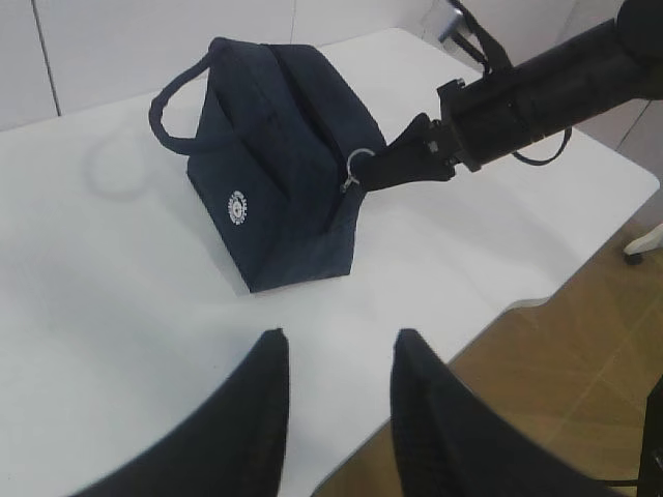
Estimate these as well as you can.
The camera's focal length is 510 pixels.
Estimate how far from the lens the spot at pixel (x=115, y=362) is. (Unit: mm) 454
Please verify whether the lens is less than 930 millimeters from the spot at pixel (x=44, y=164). yes
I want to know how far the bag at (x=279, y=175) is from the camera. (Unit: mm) 466
